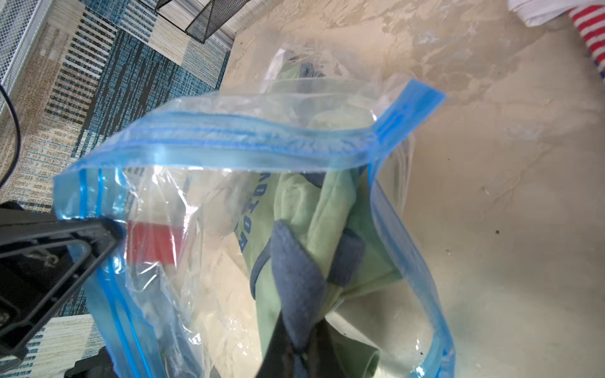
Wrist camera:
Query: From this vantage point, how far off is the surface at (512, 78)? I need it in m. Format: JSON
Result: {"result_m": 0.172}
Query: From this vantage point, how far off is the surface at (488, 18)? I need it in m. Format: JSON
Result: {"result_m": 0.194}
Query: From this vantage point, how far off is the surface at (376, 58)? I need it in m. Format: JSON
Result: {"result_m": 0.268}
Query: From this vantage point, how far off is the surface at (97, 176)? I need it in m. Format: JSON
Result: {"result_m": 0.117}
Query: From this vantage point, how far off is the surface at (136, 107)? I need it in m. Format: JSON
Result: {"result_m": 0.570}
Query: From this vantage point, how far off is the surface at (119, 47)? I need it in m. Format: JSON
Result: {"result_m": 0.534}
